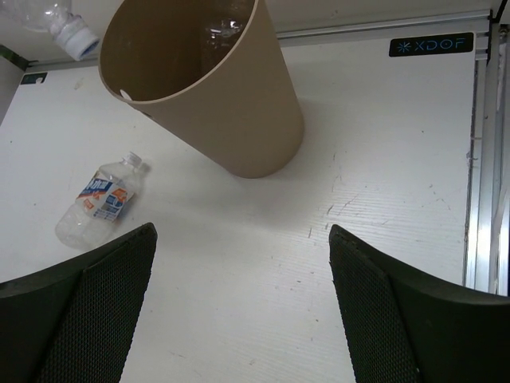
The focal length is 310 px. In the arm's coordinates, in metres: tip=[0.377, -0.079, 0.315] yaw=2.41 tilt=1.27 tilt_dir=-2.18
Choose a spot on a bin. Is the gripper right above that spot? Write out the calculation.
Bin: pixel (232, 120)
Spot straight below the gripper: (333, 284)
Gap right in the image: about -0.069 m
Gap up in the image: about 0.157 m
Image right, in the arm's axes = (cos(yaw), sin(yaw)) = (cos(2.41), sin(2.41)) = (-0.744, 0.668)
Image up, in the arm's axes = (-sin(yaw), cos(yaw)) = (-0.668, -0.744)
Move = gap right * image right + gap up * image up = -0.069 * (-0.744, 0.668) + 0.157 * (-0.668, -0.744) = (-0.054, -0.163) m
Target = tip + move = (0.377, -0.079) + (-0.054, -0.163) = (0.323, -0.242) m
Length of the move = sqrt((-0.054)^2 + (-0.163)^2) = 0.172 m
Lined up (within 0.02 m)? 0.172 >= 0.02, so no
